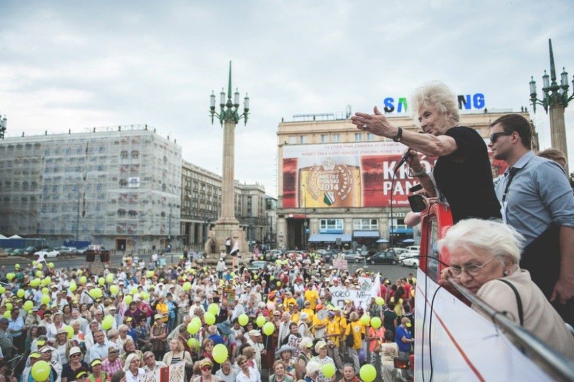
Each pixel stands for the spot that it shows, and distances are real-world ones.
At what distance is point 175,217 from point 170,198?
4.01 metres

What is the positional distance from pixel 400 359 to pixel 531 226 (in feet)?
6.04

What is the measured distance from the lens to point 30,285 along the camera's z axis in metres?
14.9

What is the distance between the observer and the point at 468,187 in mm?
2355

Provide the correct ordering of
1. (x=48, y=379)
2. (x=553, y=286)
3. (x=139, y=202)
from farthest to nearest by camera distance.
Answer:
(x=139, y=202)
(x=48, y=379)
(x=553, y=286)

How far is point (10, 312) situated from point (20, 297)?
366 cm

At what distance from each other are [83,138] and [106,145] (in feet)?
12.1

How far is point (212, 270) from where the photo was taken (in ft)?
65.6

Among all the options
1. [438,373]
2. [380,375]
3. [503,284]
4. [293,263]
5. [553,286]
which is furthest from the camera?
[293,263]

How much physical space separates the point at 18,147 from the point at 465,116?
2642 inches

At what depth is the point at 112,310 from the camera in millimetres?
9812

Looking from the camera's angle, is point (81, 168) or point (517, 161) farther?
point (81, 168)

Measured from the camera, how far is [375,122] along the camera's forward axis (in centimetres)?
217

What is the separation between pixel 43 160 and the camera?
53.7 meters

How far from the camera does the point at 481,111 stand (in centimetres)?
5809

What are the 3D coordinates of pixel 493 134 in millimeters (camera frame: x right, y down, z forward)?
(1440, -397, 2615)

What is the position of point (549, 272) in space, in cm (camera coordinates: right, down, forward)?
(164, 51, 234)

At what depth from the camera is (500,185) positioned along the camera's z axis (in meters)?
2.88

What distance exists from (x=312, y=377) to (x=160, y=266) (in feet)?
71.6

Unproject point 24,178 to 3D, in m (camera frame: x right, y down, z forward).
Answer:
(-37.92, -1.83, 54.22)

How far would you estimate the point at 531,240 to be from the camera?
2408 millimetres

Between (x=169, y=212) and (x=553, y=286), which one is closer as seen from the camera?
(x=553, y=286)

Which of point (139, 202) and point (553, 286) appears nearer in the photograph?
point (553, 286)
